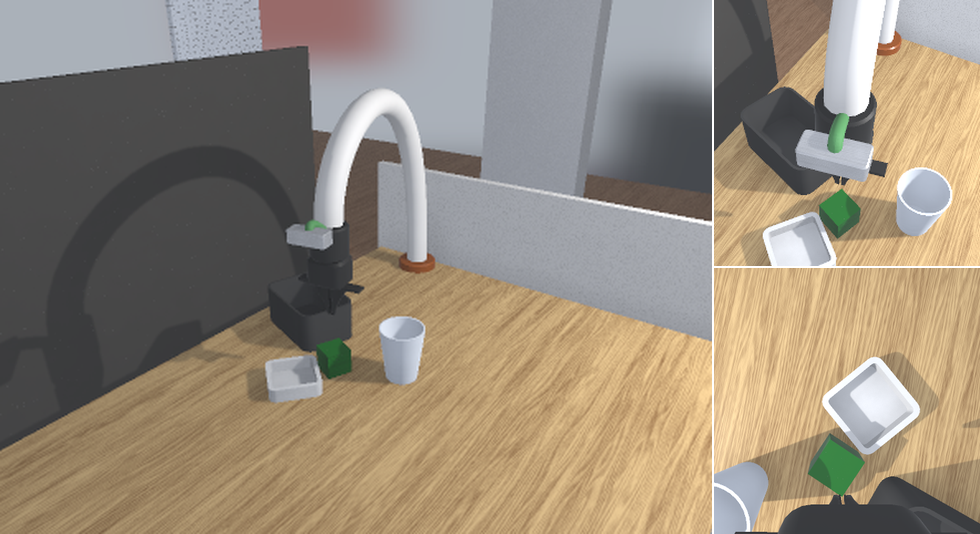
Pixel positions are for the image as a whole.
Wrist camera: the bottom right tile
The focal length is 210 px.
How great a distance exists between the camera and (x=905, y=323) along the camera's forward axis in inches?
11.29

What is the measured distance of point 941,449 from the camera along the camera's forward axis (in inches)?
11.49

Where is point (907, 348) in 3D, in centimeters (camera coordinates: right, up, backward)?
(7.9, 7.0, -28.7)

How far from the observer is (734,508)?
0.802ft

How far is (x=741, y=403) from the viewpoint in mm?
264

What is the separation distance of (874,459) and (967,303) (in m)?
0.242

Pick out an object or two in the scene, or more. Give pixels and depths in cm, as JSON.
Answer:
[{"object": "tray", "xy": [870, 405], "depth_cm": 27.9}, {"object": "cube", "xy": [836, 464], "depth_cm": 23.1}, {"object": "cup", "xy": [717, 503], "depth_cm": 23.2}]

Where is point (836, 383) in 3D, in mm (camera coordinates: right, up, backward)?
(-16, 23, -277)

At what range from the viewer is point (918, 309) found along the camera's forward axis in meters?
0.288

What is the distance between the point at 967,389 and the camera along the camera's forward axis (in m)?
0.295

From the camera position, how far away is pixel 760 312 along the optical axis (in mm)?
266

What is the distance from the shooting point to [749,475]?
21.7cm

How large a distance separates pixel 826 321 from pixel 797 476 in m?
0.213

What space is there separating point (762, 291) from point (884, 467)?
0.950 ft
